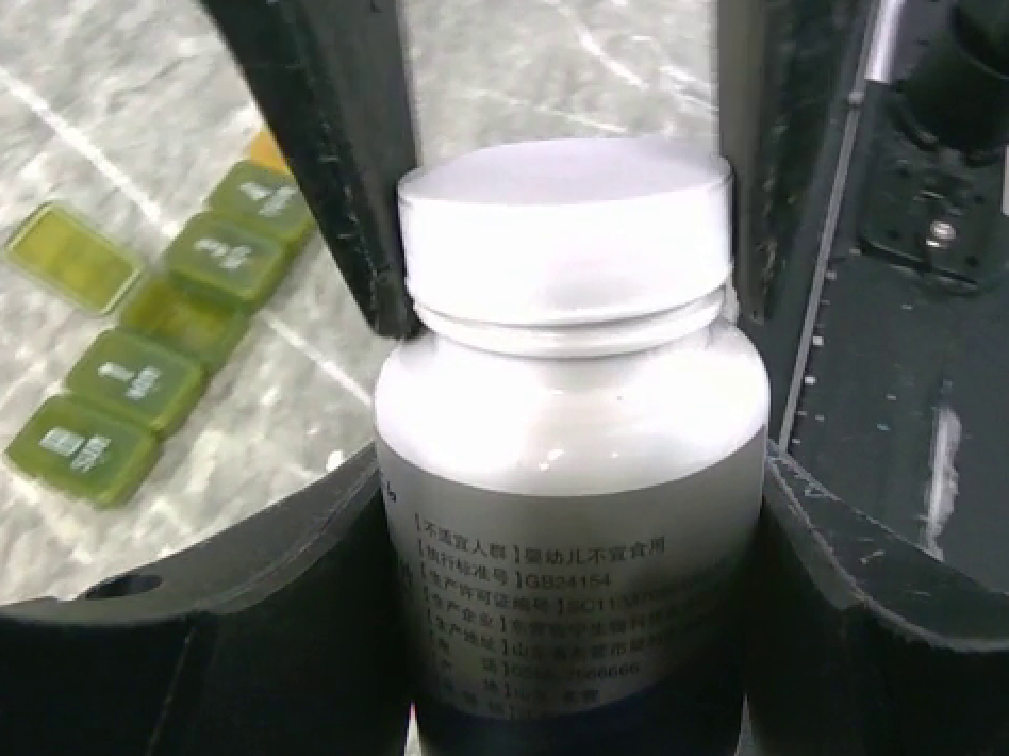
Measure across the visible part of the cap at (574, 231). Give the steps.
Actual size ≈ 3.5 cm
Edges: (403, 242), (728, 222)
Size in the image = √((728 − 403)² + (242 − 222)²) = 326 px
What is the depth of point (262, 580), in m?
0.078
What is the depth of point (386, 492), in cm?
9.9
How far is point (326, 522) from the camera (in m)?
0.095
